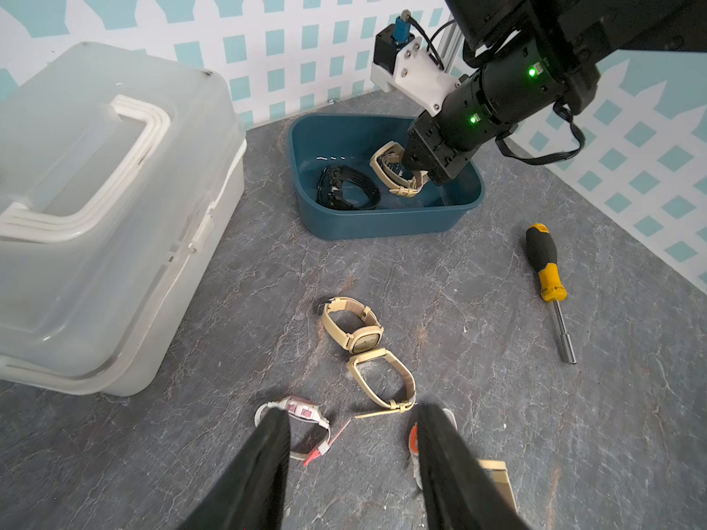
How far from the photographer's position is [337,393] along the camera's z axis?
0.28 meters

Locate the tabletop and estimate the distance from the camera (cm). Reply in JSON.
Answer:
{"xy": [518, 436], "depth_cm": 30.1}

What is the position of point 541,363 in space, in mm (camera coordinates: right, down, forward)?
(215, 105, 347)

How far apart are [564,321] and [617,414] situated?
101 millimetres

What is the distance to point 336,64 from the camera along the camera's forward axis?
0.50 metres

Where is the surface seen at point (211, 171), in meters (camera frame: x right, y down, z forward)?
(-0.131, -0.081, 0.269)

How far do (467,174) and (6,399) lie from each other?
522 millimetres

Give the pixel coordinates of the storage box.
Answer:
(380, 219)

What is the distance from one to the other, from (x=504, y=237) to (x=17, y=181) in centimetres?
50.4

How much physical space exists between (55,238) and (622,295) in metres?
0.62

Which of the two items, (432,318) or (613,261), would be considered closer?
(432,318)

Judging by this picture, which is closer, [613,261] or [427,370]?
[427,370]

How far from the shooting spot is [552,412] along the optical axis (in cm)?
32.0

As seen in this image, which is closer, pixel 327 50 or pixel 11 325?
pixel 11 325

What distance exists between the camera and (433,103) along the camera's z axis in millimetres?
293

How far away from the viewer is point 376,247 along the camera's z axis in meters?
0.38

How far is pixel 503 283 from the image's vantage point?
394mm

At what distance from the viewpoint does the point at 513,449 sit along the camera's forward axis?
294mm

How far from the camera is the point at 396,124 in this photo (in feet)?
1.38
